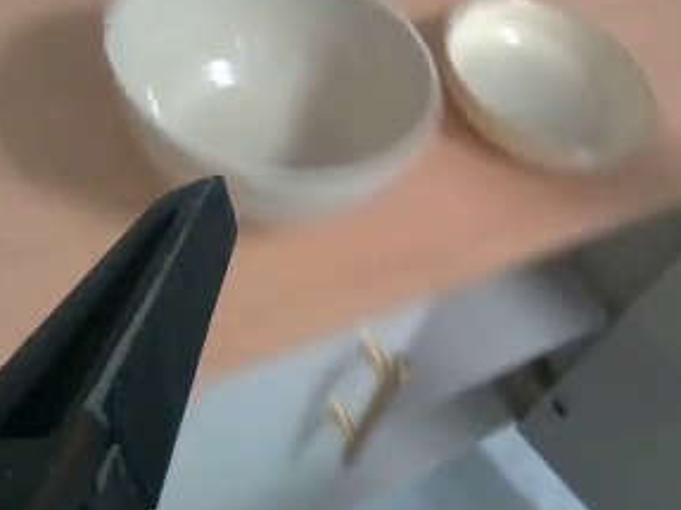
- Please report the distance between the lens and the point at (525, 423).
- 102.1 centimetres.
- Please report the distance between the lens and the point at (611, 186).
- 41.4 centimetres.
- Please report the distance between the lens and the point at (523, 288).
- 82.1 centimetres.
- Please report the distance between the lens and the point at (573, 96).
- 46.4 centimetres.
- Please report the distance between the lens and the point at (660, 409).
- 81.7 centimetres.
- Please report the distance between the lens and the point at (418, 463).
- 96.9 centimetres.
